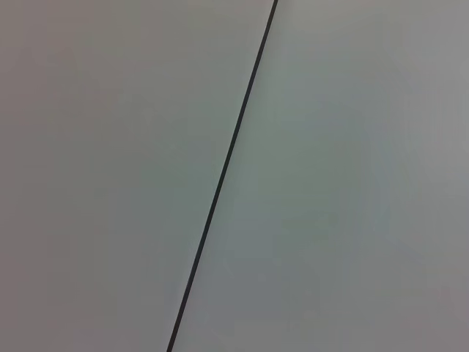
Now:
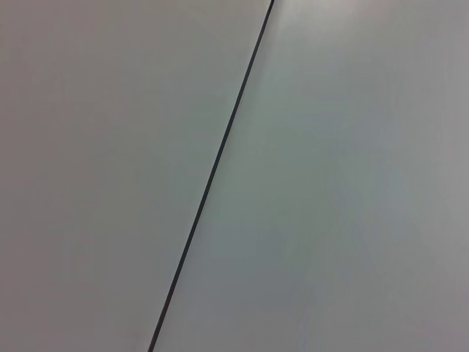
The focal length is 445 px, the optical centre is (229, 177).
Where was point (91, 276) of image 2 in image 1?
[129, 209]
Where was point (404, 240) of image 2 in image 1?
[448, 167]
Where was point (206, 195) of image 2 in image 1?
[238, 129]
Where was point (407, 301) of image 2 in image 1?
[449, 229]
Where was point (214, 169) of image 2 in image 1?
[245, 102]
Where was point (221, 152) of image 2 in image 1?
[252, 84]
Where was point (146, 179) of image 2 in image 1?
[177, 112]
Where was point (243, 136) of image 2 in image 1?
[274, 66]
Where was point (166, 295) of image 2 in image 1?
[203, 229]
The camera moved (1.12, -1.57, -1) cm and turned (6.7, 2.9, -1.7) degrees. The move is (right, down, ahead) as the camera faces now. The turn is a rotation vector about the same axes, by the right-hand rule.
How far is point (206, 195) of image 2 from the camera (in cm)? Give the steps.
Same point in image 1: (238, 129)
Lens distortion: small
Without the rotation = (238, 129) rotated by (-6.7, -2.9, 1.7) degrees = (216, 181)
Shift in y = 181 - 195 = -14 px
Pixels from centre = 181 - 177 = 4 px
Depth = (focal length · move down - pixels from centre · move ahead) / shift = (445 · (-1.57) - 4 · (-1)) / (-14) = (-698.65 - (-4)) / (-14) = -694.65 / (-14) = 49.6 cm
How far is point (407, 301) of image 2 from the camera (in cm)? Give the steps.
Same point in image 1: (449, 229)
Lens distortion: small
Without the rotation = (449, 229) rotated by (-6.7, -2.9, 1.7) degrees = (424, 287)
Shift in x = 424 - 407 = 17 px
Pixels from centre = 424 - 229 = 195 px
Depth = (focal length · move right - pixels from centre · move ahead) / shift = (445 · 1.12 - 195 · (-1)) / 17 = (498.4 - (-195)) / 17 = 693.4 / 17 = 40.8 cm
